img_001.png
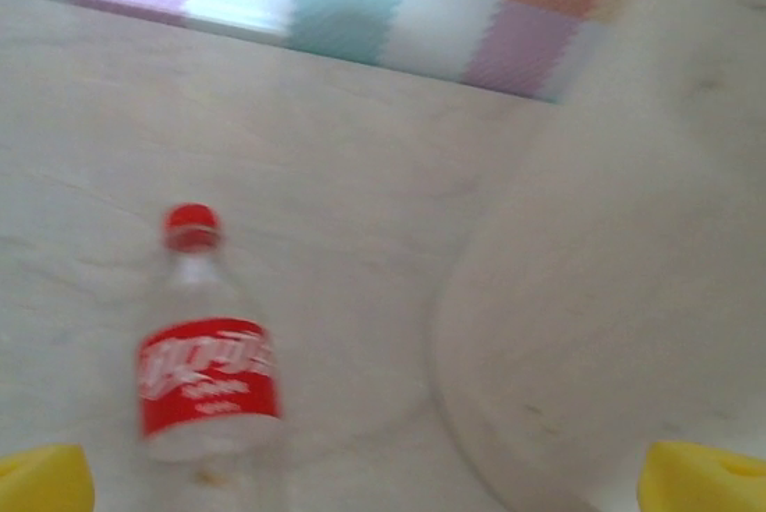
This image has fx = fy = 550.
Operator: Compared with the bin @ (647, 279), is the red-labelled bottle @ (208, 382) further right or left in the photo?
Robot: Left
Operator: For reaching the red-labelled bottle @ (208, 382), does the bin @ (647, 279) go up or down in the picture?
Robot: Down
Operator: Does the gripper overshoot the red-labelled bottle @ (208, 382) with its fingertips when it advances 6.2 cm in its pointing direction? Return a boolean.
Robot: False
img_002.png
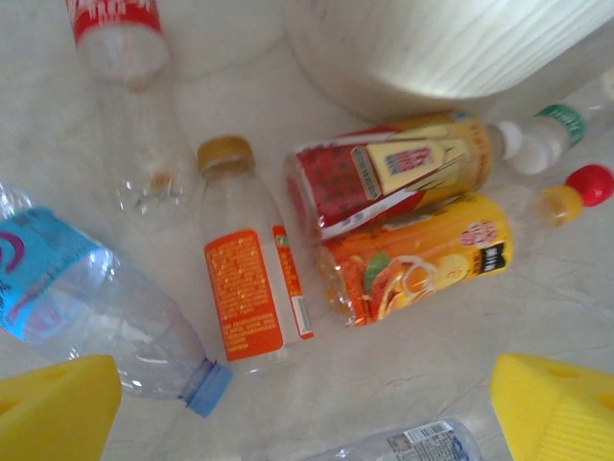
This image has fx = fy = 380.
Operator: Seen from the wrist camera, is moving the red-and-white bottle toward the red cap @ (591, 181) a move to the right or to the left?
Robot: Right
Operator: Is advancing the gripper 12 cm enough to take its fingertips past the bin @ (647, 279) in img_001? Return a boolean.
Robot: True
